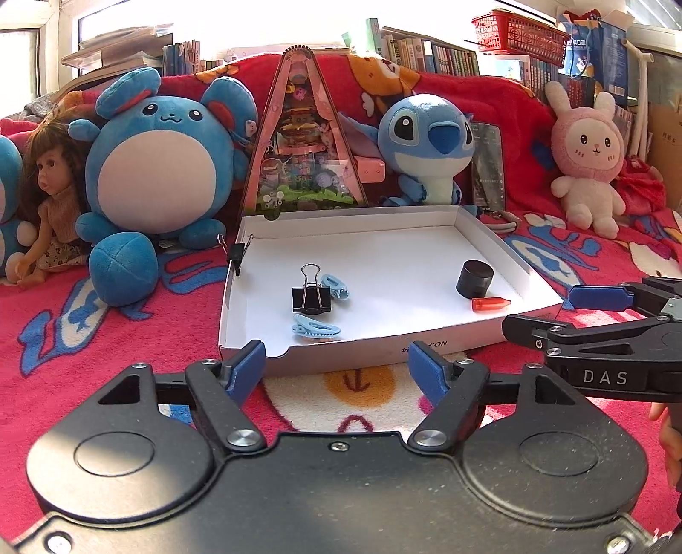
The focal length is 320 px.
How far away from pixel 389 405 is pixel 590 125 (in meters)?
0.602

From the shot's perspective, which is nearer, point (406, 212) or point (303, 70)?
point (303, 70)

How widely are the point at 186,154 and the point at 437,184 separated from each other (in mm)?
332

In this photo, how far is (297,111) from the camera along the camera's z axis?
360 millimetres

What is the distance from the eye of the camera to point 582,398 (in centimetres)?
6.5

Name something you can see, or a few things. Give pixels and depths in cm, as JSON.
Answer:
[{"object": "white box", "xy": [486, 232], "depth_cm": 37.2}]

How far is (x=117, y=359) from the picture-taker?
0.722ft

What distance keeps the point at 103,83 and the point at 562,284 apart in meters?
0.700

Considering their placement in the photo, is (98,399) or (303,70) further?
(303,70)

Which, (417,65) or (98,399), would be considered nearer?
(98,399)

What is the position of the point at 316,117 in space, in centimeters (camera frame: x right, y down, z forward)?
(-2.8, -18.8, 36.6)

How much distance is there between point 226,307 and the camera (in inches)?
9.59

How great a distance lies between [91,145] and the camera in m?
0.287

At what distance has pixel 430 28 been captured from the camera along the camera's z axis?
1.592ft

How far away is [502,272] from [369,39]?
43.8cm

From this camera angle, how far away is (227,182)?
0.376 m

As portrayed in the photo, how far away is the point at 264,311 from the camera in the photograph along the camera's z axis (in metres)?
0.281

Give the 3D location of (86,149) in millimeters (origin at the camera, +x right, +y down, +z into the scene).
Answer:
(-321, -151, 289)
